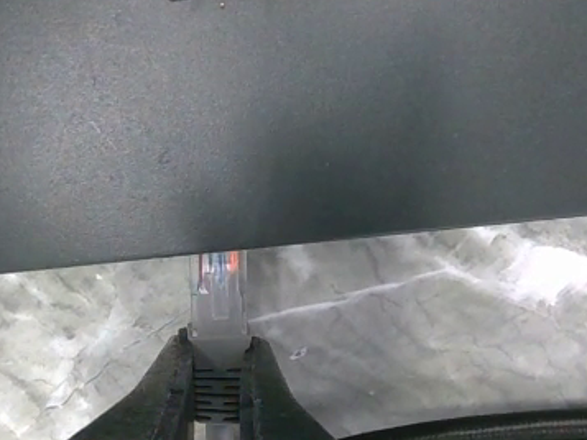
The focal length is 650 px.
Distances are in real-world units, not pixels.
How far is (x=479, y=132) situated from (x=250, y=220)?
44mm

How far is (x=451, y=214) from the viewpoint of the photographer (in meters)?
0.12

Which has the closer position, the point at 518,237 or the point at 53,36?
the point at 53,36

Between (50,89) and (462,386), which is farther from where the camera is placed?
(462,386)

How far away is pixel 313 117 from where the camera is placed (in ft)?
0.39

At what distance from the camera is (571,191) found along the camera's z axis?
0.12m

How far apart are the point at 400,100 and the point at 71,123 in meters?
0.06

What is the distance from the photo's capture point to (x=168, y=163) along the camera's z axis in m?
0.12

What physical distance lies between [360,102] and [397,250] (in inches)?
1.61

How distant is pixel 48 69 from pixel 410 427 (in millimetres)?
113

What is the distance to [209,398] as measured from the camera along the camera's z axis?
11.8cm

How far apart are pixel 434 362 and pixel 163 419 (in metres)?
0.08

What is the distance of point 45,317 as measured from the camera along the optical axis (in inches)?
5.96

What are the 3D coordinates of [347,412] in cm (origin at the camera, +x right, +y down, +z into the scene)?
(1.3, 4.7, 15.6)

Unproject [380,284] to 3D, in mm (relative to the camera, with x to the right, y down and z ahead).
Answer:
(19, 15, 148)

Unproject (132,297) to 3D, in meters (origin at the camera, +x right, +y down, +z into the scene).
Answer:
(-0.038, 0.018, 0.150)

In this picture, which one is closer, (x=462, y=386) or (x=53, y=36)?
(x=53, y=36)

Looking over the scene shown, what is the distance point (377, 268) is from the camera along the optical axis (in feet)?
0.48

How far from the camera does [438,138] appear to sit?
0.390 feet

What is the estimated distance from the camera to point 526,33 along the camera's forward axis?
11.5 centimetres

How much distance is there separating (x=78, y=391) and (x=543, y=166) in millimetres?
117
